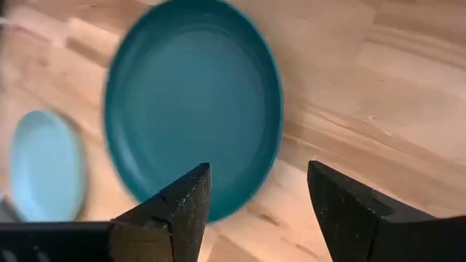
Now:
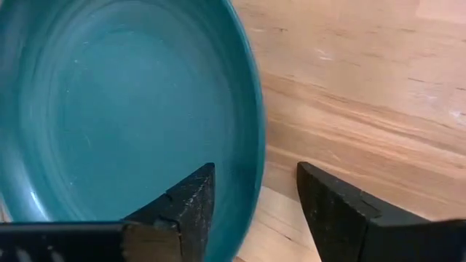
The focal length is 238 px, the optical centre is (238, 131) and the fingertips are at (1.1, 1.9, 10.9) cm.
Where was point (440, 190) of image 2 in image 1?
[360, 157]
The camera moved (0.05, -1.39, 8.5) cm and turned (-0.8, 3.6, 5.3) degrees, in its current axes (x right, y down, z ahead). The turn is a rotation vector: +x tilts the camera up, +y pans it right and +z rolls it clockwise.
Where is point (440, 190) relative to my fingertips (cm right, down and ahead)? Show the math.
Match in image 1: (360, 157)
Lens distortion: small
With the camera's turn undone = (360, 157) rotated by (0.8, -3.6, -5.3) degrees = (343, 143)
Parallax in x = 343 - 440 = -97 px
Pixels from centre = 343 - 238 = 105 px
Depth = (focal length × move right - pixels from centre × move ahead) / parallax = (238 × 0.05 - 105 × 8.5) / (-97) = (11.9 - 892.5) / (-97) = -880.6 / (-97) = 9.1 cm
Right of the camera = (x - centre x) × depth / focal length = (440 - 238) × 9.1 / 238 = 7.7 cm
Down from the camera = (y - centre y) × depth / focal length = (190 - 131) × 9.1 / 238 = 2.3 cm
From the fingertips = (right, down, depth) - fingertips = (7.7, 2.3, 9.1) - (1.1, 1.9, 10.9) = (6.6, 0.4, -1.8) cm
If I closed now, would that point be between the fingertips? no
